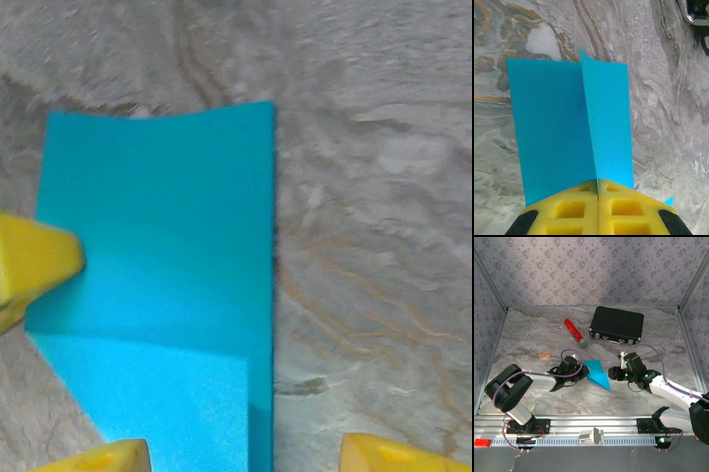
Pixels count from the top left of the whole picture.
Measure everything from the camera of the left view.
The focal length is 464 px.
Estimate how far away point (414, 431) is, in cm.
14.7
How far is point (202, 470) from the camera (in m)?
0.17
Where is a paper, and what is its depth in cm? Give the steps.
Location: (156, 271)
Edge pixels: (26, 332), (272, 335)
Size in the image = sqrt((272 - 26)^2 + (335 - 332)^2) = 246 px
Real size ≈ 10.1 cm
Depth = focal length * real size / size in the image = 464 * 10.1 / 246 = 19.1 cm
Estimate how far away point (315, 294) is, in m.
0.17
